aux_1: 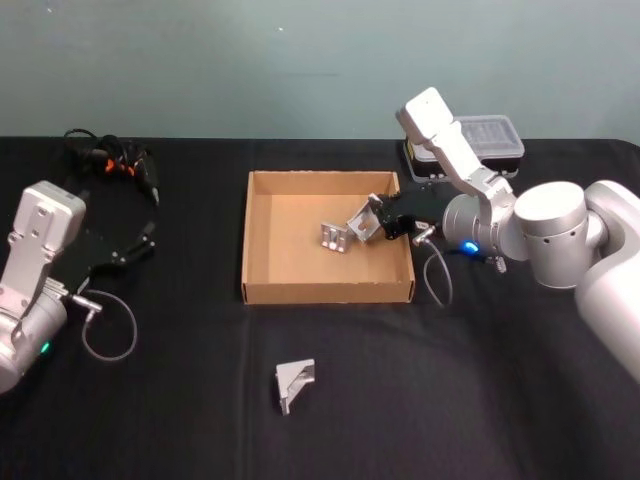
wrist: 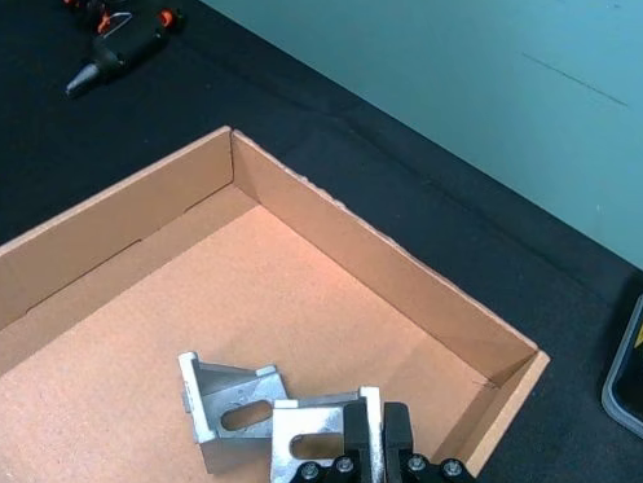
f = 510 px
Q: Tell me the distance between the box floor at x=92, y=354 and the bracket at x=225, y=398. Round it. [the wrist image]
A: Approx. 7 cm
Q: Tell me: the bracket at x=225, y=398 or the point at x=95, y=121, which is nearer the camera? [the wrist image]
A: The bracket at x=225, y=398
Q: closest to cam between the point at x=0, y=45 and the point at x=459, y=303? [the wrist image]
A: The point at x=459, y=303
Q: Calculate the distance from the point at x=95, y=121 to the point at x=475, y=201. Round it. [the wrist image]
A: Approx. 25 cm
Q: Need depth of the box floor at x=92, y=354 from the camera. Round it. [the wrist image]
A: Approx. 23 cm
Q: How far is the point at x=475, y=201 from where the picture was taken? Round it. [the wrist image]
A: Approx. 32 cm
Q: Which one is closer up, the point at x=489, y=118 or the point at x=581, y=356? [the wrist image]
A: The point at x=581, y=356
